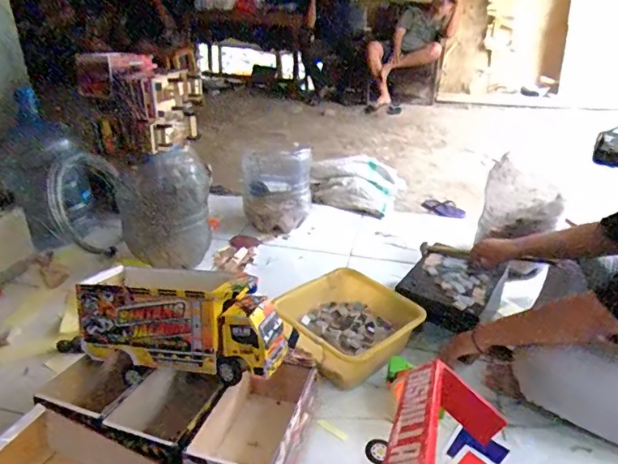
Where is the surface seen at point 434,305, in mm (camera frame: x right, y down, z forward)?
(288, 168, 1082)

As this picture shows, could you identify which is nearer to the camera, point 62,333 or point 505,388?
point 505,388

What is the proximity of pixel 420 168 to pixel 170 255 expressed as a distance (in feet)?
4.83

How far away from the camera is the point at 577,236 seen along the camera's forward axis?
109.7 cm

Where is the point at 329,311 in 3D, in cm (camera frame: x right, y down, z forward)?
(4.9, 19.5, 115.2)

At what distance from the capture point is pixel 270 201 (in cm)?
159.4

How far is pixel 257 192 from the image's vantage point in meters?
1.60

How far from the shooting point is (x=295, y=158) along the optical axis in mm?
1524

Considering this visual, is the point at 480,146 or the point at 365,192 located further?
the point at 480,146

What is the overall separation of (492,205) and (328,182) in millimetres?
676

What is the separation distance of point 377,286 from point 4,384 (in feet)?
2.89

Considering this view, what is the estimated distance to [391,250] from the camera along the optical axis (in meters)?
1.48

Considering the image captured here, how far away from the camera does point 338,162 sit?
1853 mm

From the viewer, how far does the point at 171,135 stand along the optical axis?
159.8 cm

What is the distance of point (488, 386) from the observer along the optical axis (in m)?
0.98

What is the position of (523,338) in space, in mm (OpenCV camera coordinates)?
(429, 213, 943)

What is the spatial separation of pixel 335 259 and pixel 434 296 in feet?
1.40

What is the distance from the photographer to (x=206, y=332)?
760 millimetres

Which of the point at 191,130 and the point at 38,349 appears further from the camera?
the point at 191,130

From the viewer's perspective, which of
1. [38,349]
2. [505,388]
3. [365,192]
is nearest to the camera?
[505,388]

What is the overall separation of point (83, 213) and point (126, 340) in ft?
2.88

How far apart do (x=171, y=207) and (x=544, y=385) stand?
100.0 centimetres

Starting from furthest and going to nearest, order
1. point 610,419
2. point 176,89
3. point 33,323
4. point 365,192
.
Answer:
point 365,192
point 176,89
point 33,323
point 610,419
